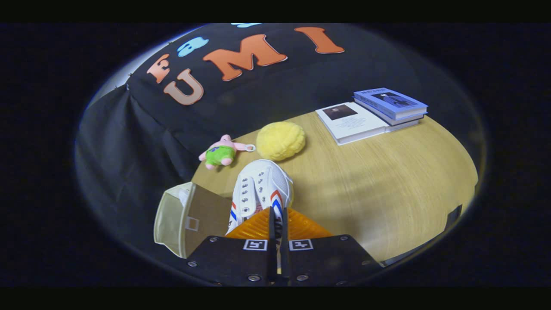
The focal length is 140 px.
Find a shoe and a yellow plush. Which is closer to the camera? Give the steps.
Shoe: pixel (261, 195), depth ≈ 16.2 cm
Yellow plush: pixel (282, 137), depth ≈ 38.8 cm
Comparison: 16.2 < 38.8
Closer to the camera: shoe
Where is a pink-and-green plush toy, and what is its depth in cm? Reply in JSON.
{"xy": [218, 155], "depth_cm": 50.5}
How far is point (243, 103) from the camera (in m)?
0.64
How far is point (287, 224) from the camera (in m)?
0.11
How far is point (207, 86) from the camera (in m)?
0.54
